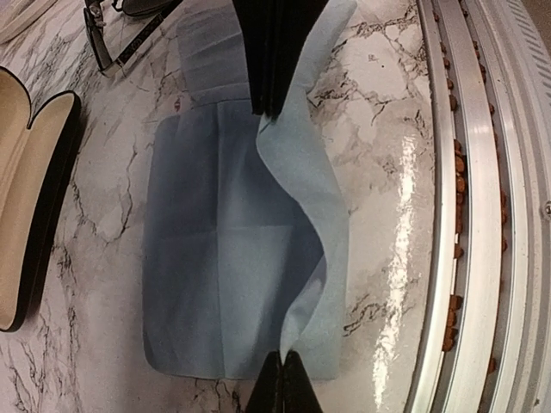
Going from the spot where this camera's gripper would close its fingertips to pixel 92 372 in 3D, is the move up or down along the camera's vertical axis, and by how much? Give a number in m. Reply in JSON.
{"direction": "down", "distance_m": 0.032}

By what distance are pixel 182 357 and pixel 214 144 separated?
0.347ft

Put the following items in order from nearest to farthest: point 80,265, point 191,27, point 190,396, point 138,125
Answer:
point 190,396
point 80,265
point 138,125
point 191,27

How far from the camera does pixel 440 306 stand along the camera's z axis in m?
0.115

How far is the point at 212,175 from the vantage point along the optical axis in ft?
0.458

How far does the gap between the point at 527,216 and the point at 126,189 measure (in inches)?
8.76

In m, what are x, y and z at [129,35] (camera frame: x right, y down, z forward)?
(-0.125, -0.146, 0.188)

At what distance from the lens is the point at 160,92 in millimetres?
162

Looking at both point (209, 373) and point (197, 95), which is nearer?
point (209, 373)

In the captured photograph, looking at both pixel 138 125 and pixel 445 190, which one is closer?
pixel 445 190

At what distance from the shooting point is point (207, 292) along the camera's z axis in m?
0.124

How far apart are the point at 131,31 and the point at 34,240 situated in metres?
0.182

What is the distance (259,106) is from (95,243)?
116mm

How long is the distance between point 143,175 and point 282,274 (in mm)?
92

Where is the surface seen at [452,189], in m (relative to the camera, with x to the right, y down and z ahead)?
(0.087, -0.012, 0.130)

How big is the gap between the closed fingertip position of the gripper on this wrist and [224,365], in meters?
0.036

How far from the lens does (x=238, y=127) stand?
0.145 m

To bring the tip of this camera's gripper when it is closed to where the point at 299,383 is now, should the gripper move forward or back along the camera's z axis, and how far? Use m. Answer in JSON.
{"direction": "back", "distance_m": 0.022}

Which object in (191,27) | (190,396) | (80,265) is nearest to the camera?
(190,396)

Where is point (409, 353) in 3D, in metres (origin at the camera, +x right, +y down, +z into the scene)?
(0.056, 0.061, 0.109)

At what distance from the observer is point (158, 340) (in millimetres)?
120

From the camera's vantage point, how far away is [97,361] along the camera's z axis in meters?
0.119

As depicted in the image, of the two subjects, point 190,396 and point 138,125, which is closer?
point 190,396

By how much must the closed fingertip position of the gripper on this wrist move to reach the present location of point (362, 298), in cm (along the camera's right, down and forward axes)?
(3.4, -1.6, 2.5)

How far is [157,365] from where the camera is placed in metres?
0.116

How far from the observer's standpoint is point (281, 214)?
5.07 inches

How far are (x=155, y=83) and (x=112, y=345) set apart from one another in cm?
15.8
